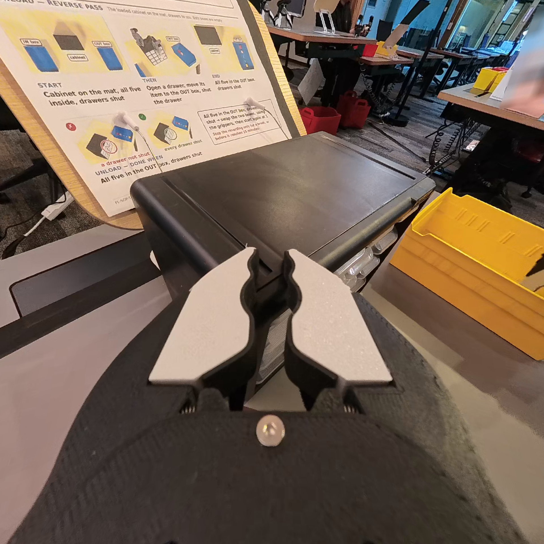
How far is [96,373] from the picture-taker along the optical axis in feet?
0.927

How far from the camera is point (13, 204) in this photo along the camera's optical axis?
1.397m

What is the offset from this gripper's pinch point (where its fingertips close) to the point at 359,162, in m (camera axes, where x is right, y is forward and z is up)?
(0.096, 0.110, 0.111)

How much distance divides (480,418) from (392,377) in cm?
37.5

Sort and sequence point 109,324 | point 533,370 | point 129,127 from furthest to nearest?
point 533,370, point 109,324, point 129,127

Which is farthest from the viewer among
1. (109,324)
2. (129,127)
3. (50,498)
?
(109,324)

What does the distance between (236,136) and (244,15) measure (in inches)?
7.00

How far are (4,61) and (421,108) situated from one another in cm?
604.3

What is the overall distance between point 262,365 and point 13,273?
1.421 ft

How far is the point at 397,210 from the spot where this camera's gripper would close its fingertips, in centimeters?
13.4

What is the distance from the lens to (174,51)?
0.256 meters

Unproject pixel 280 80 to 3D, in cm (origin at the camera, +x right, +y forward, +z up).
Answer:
(1.3, 35.2, 29.5)

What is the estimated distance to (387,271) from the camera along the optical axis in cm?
45.7

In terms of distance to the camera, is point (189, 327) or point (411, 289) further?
point (411, 289)

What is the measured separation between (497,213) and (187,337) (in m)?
0.631

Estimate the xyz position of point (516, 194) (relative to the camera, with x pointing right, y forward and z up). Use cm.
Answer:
(260.6, 243.1, 82.3)

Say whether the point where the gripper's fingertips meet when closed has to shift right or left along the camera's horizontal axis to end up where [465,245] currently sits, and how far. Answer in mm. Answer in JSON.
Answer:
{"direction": "right", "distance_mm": 436}

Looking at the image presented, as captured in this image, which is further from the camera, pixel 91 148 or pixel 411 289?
pixel 411 289

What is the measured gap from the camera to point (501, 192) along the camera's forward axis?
190.7 centimetres

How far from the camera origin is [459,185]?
154.7 cm

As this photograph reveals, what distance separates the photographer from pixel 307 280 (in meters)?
0.101

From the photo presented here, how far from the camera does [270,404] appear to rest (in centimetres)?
28.3

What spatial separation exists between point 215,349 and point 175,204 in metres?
0.137

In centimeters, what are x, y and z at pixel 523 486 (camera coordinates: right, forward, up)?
(28.5, 25.9, -24.3)

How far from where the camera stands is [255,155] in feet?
0.772

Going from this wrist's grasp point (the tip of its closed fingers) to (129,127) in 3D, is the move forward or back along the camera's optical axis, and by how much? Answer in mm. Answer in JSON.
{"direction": "forward", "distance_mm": 84}

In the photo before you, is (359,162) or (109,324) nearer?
(359,162)
